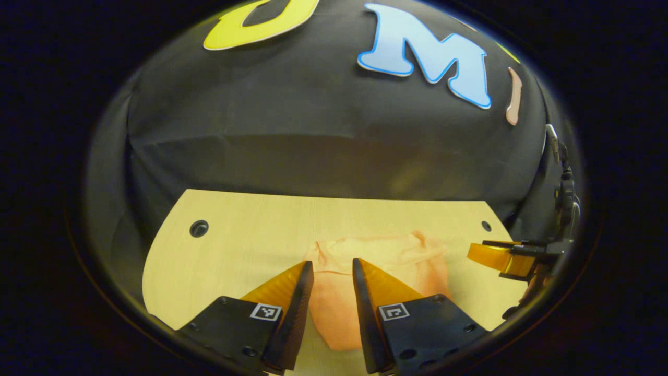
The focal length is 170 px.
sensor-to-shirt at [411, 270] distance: 11.8 inches
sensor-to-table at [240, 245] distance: 12.3 inches
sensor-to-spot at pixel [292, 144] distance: 15.3 inches
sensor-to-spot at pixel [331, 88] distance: 12.1 inches
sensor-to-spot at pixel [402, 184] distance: 18.8 inches
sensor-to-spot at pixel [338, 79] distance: 11.6 inches
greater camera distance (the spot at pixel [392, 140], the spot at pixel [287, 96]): The spot at pixel [392, 140]
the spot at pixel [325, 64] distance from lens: 10.5 inches
